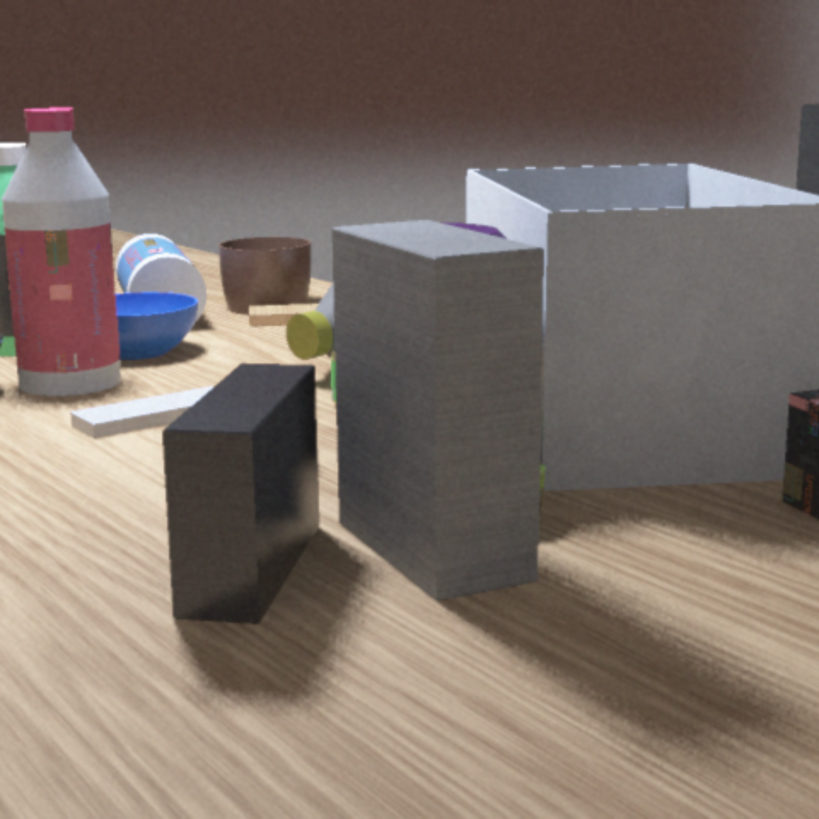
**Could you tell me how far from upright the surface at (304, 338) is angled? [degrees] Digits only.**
0

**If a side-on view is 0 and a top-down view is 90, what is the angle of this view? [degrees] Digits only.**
15

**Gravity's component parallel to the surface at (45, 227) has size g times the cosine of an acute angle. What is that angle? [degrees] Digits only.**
1

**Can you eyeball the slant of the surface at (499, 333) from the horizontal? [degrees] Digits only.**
90

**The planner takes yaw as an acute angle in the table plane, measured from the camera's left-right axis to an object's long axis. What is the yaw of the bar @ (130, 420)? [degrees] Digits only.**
37

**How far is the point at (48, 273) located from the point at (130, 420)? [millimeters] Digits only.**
127

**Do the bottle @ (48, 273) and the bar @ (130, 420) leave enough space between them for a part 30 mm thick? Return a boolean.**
true

